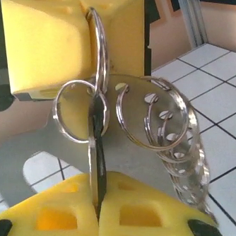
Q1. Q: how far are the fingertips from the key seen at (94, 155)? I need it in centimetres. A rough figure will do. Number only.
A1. 2

